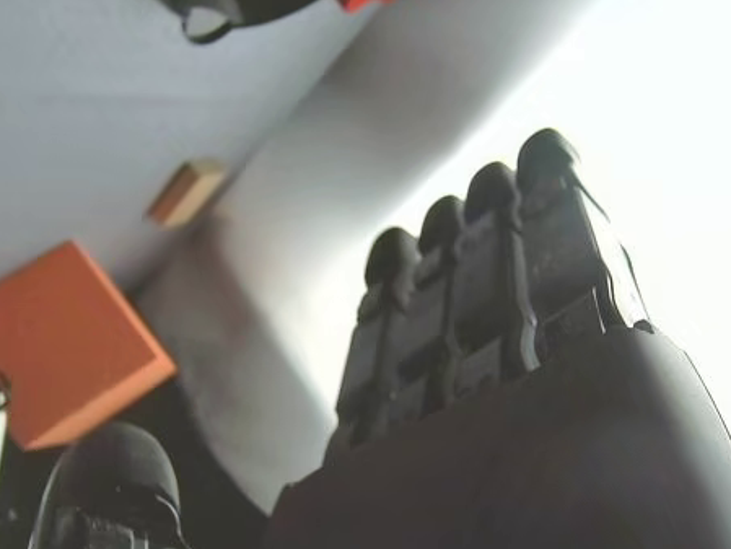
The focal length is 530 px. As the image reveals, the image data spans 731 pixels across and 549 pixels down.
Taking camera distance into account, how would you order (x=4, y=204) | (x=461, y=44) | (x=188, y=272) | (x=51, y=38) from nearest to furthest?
(x=51, y=38) < (x=4, y=204) < (x=461, y=44) < (x=188, y=272)

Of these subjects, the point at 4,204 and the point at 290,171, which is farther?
the point at 290,171

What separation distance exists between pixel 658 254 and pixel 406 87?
215 mm

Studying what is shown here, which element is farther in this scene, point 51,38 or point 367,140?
point 367,140

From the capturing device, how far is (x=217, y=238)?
0.507 meters

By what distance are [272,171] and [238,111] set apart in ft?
0.278

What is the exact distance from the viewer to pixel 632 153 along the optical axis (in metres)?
0.359

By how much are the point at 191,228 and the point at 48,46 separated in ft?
0.907

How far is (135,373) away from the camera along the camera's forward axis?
0.373 m

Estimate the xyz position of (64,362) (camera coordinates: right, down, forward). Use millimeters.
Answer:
(-201, 59, 362)

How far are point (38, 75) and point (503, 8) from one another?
269 mm

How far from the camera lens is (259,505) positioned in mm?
538

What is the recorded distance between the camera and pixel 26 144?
10.82 inches

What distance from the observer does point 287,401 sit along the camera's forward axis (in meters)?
0.532

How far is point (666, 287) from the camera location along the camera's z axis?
0.377m

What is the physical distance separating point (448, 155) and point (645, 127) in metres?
0.131

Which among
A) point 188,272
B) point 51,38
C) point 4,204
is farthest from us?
point 188,272

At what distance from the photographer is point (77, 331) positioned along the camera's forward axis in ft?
1.209

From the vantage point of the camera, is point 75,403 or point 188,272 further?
point 188,272

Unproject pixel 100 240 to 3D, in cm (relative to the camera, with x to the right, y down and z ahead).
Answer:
(-19.5, -2.4, 40.8)

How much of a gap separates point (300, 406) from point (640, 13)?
1.364 ft

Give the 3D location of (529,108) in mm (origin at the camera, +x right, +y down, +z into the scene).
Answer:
(111, -112, 374)

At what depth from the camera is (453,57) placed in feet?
1.256
